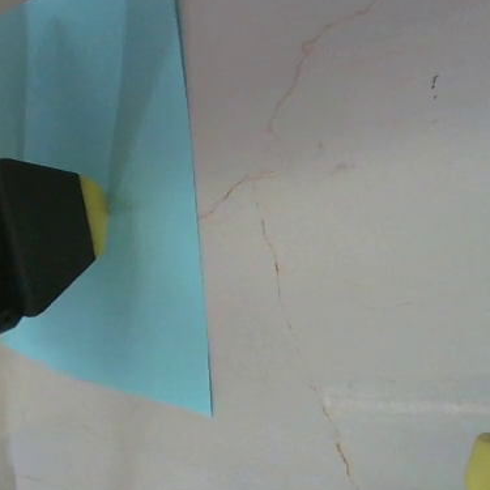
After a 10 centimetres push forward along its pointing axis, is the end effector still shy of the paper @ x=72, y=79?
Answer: yes
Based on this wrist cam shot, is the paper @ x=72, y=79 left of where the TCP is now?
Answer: yes
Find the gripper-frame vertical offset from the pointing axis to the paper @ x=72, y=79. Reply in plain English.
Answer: According to the wrist camera, the paper @ x=72, y=79 sits relative to the claw's center line at 4.6 centimetres up.
